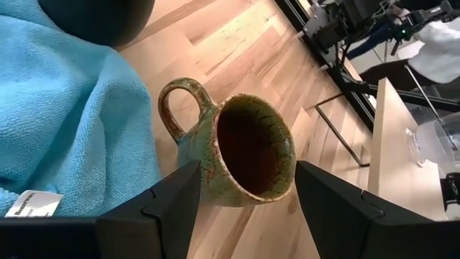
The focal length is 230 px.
Query: what's the forward distance to the brown-lined mug at column 238, row 139 from the fingertips along the tool axis
Answer in meters.
Result: 0.157 meters
Query: How far is the fingertip position from the cloth at column 77, row 147, in meters?
Result: 0.157 meters
Query: I need to line up with the brown-lined mug at column 238, row 139. How far sideways, in meters?
Result: left 0.002 meters
